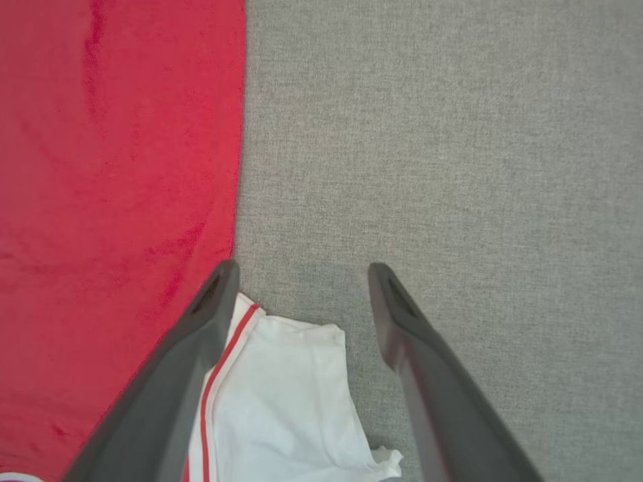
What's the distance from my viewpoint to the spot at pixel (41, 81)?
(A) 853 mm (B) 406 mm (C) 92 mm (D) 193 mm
(D) 193 mm
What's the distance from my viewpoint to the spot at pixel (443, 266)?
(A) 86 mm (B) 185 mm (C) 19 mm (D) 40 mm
(B) 185 mm
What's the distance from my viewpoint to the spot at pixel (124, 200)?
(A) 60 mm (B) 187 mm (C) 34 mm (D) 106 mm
(B) 187 mm
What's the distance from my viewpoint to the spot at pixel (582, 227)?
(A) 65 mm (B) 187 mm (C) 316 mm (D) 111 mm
(B) 187 mm
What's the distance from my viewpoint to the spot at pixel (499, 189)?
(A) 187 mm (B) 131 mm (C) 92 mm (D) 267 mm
(A) 187 mm
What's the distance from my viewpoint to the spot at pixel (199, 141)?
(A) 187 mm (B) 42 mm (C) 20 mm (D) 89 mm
(A) 187 mm
